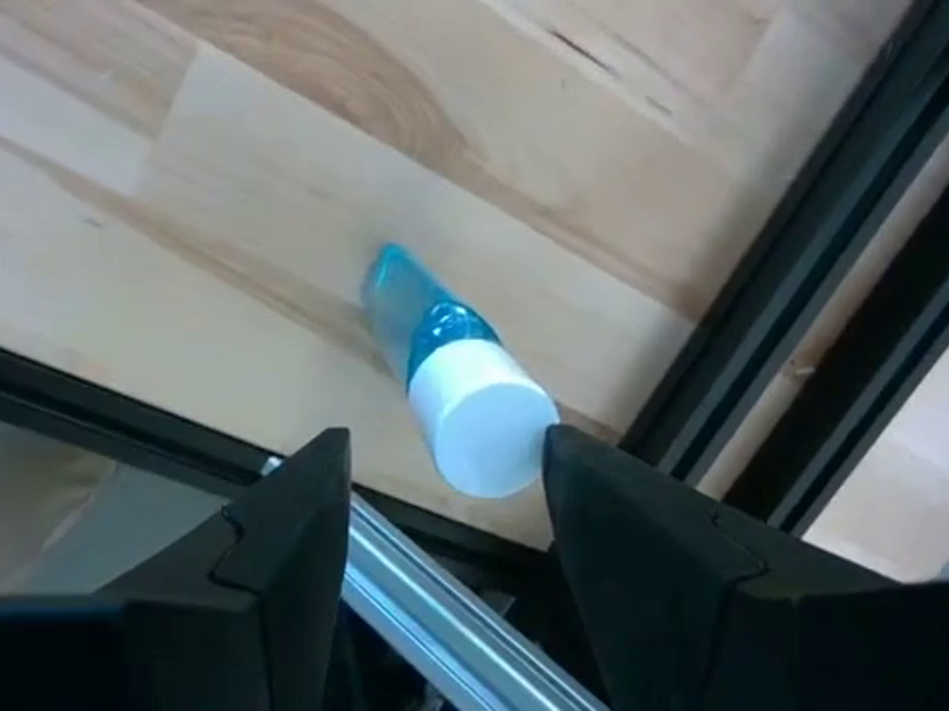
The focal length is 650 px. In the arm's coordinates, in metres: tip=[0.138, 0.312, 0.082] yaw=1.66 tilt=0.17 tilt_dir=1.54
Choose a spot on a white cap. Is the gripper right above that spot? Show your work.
White cap: pixel (485, 411)
Where the gripper would land: (462, 459)
Gap right in the picture: about 0.003 m
Gap up in the picture: about 0.010 m
Picture right, in the arm's axes = (cos(yaw), sin(yaw)) = (cos(1.66), sin(1.66)) = (-0.089, 0.996)
Picture up, in the arm's axes = (-sin(yaw), cos(yaw)) = (-0.996, -0.089)
Move = gap right * picture right + gap up * picture up = 0.003 * (-0.089, 0.996) + 0.010 * (-0.996, -0.089) = (-0.010, 0.002) m
Goal = tip + move = (0.138, 0.312) + (-0.010, 0.002) = (0.128, 0.314) m
Length of the move = sqrt((-0.010)^2 + 0.002^2) = 0.010 m
Lined up (within 0.02 m)? 0.010 < 0.02, so yes
